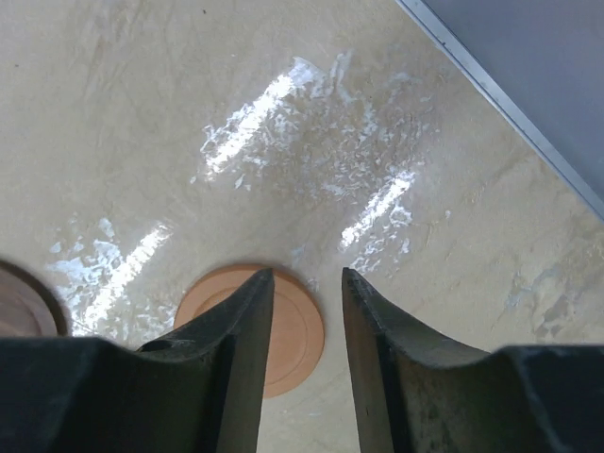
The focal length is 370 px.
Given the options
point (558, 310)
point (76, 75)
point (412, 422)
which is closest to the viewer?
point (412, 422)

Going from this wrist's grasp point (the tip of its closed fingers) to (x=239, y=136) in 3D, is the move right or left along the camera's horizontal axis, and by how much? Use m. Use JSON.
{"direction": "left", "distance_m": 0.036}

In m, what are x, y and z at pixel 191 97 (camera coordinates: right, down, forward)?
(-0.061, -0.070, 0.191)

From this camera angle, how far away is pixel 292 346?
22.8 centimetres

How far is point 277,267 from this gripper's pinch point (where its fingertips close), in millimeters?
71

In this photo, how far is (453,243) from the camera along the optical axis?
0.714ft

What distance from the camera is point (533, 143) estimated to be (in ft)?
0.674

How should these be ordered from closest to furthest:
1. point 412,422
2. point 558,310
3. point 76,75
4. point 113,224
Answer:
point 412,422 < point 76,75 < point 113,224 < point 558,310

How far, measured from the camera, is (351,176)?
20.5 cm

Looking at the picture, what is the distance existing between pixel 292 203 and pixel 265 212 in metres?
0.016

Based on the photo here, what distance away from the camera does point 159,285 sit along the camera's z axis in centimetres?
21.9

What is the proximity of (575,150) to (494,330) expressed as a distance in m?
0.118

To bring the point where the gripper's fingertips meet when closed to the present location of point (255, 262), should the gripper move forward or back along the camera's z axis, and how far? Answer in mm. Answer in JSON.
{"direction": "forward", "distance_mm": 67}

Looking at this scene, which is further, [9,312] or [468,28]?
[9,312]

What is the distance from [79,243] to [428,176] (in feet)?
0.660

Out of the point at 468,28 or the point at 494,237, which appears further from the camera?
the point at 494,237

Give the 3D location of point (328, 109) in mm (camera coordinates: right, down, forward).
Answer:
(10, -64, 195)

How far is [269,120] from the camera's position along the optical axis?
7.70 inches

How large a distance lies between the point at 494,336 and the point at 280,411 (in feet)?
0.484

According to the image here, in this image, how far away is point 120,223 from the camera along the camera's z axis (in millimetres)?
208

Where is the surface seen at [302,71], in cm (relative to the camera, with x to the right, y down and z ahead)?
(-0.4, -8.2, 19.0)

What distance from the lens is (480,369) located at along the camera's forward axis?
3.5cm

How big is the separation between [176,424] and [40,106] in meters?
0.205

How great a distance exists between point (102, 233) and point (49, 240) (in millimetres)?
31

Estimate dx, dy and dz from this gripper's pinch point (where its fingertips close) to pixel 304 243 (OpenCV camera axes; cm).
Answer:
(-0.2, -1.1, 6.5)

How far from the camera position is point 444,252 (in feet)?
0.719

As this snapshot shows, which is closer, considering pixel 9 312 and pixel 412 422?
pixel 412 422
